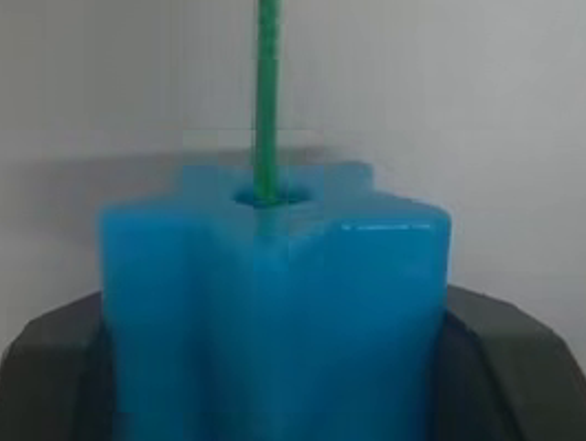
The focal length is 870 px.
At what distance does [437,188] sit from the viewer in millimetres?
103

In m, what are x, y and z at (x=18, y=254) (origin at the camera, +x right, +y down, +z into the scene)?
(-0.033, 0.004, 0.100)

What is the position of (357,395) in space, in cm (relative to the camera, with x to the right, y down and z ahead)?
(0.6, 1.7, 8.4)

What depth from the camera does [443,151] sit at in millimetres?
102

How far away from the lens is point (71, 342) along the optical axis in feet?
0.247

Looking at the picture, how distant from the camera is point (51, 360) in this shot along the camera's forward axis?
0.073m

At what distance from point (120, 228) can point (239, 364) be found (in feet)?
0.055

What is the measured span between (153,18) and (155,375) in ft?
0.124

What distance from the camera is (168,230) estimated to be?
0.081 meters

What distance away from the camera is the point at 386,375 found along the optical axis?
0.275 feet

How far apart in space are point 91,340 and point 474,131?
0.166ft

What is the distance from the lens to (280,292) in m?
0.076

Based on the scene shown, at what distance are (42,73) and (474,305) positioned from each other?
0.052m

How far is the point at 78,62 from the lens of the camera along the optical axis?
94mm

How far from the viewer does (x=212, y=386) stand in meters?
0.083

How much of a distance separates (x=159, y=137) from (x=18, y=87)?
17 millimetres

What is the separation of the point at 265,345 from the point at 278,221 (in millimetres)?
11

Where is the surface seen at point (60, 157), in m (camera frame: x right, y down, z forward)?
(-0.027, -0.007, 0.097)
